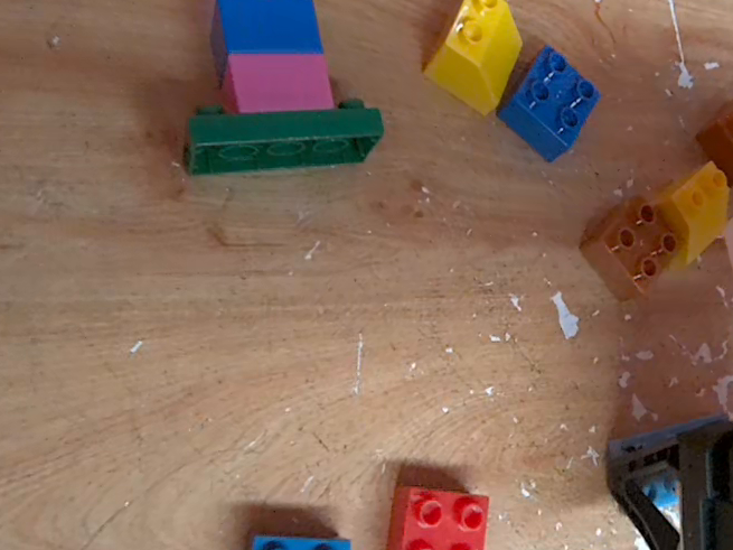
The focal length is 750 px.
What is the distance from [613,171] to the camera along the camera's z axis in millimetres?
341

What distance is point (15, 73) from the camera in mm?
289

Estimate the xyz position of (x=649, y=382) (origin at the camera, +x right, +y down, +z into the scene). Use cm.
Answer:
(13.1, 4.6, 32.4)

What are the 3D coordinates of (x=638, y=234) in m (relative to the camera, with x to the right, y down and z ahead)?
(0.121, -0.017, 0.315)

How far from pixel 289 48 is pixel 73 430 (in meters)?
0.138

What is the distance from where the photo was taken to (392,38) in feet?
1.069

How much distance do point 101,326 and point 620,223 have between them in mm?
201

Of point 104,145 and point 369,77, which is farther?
point 369,77

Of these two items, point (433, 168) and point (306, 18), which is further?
point (433, 168)

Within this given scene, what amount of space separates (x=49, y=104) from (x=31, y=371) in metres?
0.084

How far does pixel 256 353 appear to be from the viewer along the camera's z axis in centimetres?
28.8

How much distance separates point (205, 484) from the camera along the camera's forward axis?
0.275 m

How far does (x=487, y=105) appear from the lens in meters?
0.323

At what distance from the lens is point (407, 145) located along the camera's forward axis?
318 millimetres

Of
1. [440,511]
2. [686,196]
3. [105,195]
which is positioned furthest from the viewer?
[686,196]

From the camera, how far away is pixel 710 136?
34.8cm

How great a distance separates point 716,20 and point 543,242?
6.44 inches

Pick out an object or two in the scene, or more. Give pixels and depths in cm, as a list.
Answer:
- small yellow brick (698, 210): 31.3 cm
- dark green flat brick (283, 142): 28.7 cm
- dark blue brick (550, 100): 31.6 cm
